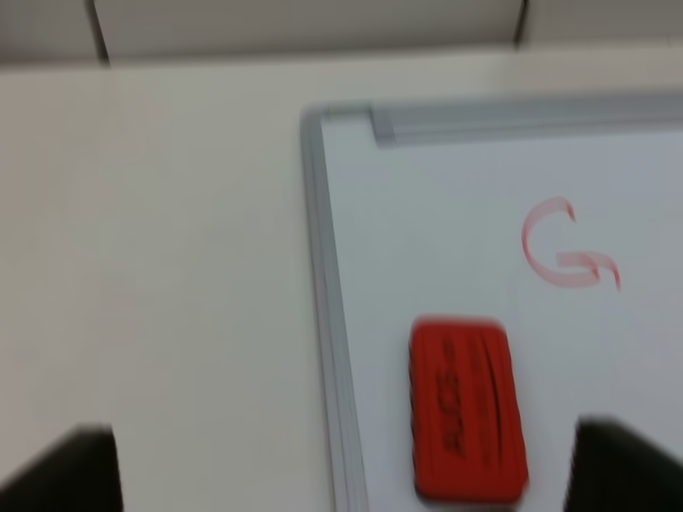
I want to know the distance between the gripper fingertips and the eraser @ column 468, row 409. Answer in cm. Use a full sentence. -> The gap between the jaw tips and the eraser @ column 468, row 409 is about 26.5 centimeters.
